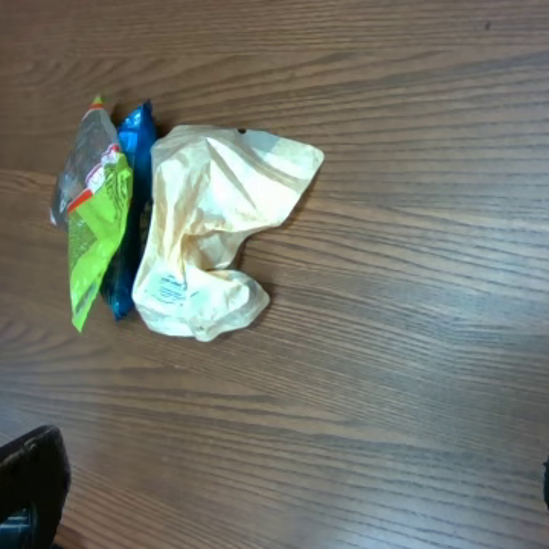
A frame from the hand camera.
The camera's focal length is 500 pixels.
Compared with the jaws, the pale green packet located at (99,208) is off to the left.
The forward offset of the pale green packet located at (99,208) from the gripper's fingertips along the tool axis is 12.4 in.
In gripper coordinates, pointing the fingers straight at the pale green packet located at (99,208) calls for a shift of 6.6 in left and 1.9 in down.
